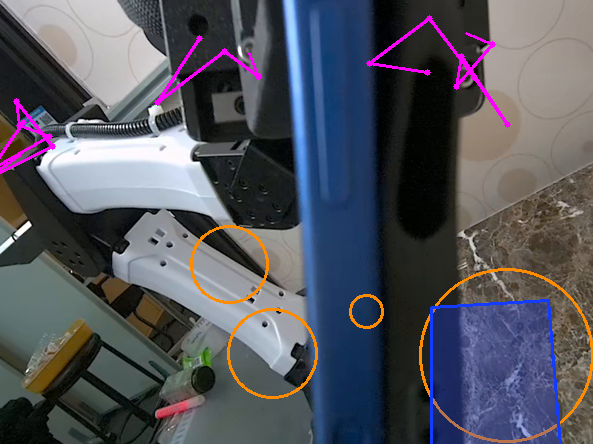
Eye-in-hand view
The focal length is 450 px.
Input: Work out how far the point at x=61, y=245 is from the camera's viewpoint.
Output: 41.1 centimetres
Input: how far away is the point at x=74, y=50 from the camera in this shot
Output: 69.8 centimetres
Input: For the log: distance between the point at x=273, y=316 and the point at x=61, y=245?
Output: 19.0 centimetres
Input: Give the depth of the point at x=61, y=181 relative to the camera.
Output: 37.8 centimetres
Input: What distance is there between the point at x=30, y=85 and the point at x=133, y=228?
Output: 58.0 centimetres
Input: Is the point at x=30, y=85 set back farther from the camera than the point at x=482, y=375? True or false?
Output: True
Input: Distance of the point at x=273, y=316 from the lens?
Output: 43.6 centimetres
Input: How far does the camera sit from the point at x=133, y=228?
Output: 43.7 centimetres
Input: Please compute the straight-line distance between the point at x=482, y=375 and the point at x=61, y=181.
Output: 42.6 centimetres
